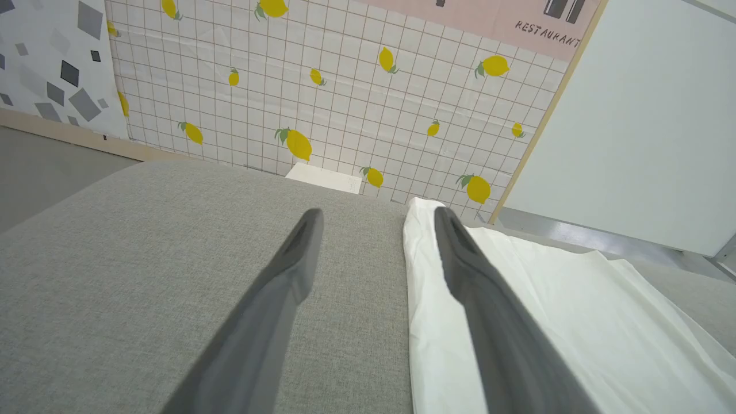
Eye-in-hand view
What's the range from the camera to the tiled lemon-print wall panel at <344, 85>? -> 77.4 cm
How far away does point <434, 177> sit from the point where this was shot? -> 88.1 cm
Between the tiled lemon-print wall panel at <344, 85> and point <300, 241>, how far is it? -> 75.3 cm
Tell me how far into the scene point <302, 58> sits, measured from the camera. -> 74.8 cm
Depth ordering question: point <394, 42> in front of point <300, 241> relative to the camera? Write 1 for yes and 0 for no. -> 0
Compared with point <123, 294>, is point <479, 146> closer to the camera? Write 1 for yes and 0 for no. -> 0
